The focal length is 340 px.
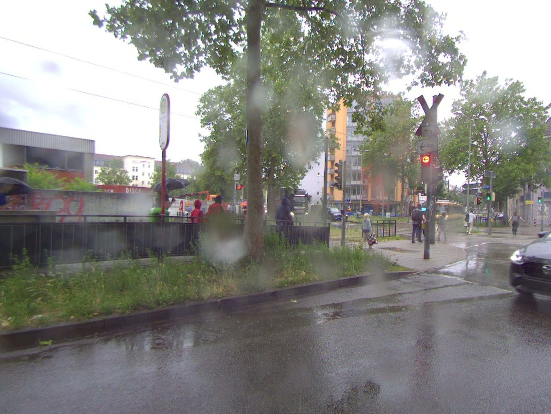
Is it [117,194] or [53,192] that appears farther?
[117,194]

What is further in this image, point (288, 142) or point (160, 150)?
point (288, 142)

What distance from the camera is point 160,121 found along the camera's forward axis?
25.1ft

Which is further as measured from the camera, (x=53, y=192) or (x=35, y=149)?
(x=35, y=149)

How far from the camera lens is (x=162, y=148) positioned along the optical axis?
25.3ft

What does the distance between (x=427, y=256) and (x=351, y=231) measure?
9.98 metres

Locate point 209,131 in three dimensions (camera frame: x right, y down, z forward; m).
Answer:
(-5.12, -5.61, 26.84)

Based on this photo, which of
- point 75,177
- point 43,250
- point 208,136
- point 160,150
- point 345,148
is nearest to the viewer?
point 43,250

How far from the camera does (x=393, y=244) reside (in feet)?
44.3

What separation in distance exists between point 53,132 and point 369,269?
20.2 meters

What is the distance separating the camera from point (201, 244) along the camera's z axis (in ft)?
21.3

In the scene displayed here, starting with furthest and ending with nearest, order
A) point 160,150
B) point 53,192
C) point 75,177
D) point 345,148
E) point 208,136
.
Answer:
point 345,148 → point 208,136 → point 75,177 → point 53,192 → point 160,150

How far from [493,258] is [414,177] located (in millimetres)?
3330

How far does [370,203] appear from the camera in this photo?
220 ft

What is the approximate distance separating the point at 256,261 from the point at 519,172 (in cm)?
3424

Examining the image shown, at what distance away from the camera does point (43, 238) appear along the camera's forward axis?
6201mm

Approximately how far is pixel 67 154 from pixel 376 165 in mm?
42601

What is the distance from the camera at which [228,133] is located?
2671 centimetres

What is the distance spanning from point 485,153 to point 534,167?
512cm

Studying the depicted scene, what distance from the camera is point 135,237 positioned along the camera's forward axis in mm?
7161

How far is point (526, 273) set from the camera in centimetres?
570

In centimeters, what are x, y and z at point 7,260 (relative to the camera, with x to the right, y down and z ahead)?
(-442, 86, 590)

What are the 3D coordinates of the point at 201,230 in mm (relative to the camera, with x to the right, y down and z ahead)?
(-1411, 441, 6617)
